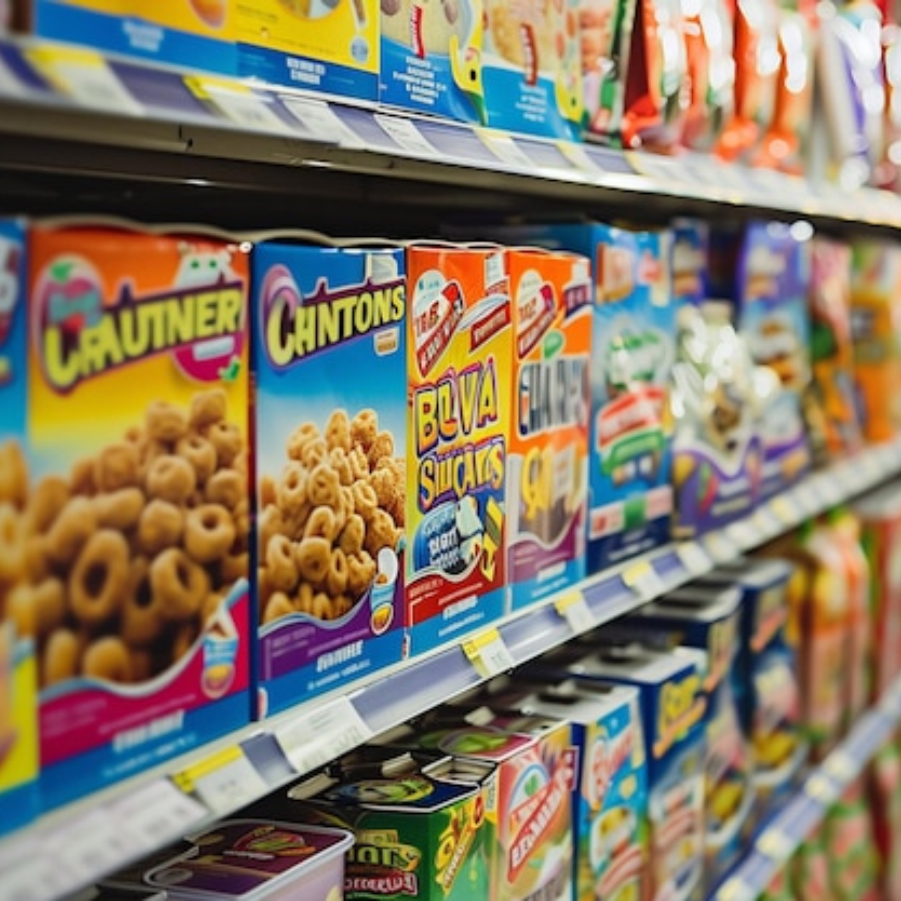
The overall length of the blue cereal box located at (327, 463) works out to 0.28 m.
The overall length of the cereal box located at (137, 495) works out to 0.30 m.
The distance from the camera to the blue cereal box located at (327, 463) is 1.57 m.
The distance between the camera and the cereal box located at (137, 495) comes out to 1.38 m.
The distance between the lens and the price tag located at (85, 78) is 1.30 m.
